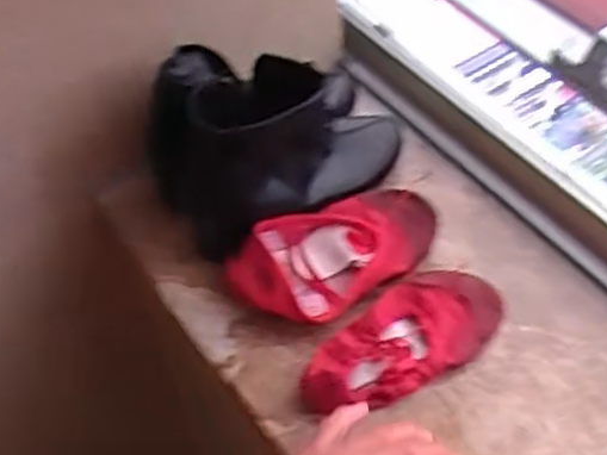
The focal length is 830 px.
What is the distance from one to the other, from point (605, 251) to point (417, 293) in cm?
15.1

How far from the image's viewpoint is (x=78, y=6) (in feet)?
1.761

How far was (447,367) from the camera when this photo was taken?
23.30 inches

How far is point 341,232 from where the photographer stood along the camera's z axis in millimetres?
632

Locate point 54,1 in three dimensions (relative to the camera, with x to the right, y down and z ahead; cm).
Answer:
(-15.3, -13.8, 51.3)

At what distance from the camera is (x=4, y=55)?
0.530 m

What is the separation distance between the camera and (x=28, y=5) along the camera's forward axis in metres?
0.504

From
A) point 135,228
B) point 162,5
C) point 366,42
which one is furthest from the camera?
point 366,42

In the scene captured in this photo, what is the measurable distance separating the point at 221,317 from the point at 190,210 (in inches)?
3.31

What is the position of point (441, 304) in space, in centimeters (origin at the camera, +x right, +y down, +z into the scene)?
(10.2, 5.7, 61.1)

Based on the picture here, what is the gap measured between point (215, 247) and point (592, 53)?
0.340m

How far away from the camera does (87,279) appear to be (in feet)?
2.258

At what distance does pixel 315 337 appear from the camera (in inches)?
23.80

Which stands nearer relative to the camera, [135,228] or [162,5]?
[162,5]

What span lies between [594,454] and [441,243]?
203 mm

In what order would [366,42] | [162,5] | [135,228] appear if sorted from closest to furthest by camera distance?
[162,5]
[135,228]
[366,42]

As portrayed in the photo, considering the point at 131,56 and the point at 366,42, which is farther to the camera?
the point at 366,42

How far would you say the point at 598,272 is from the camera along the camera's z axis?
637 mm

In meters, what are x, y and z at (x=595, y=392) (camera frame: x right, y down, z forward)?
(0.205, 0.116, 0.580)

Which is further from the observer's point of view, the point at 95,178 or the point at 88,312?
the point at 88,312

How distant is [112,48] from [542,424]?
398 mm

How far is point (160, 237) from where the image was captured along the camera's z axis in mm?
654

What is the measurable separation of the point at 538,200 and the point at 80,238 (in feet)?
1.200
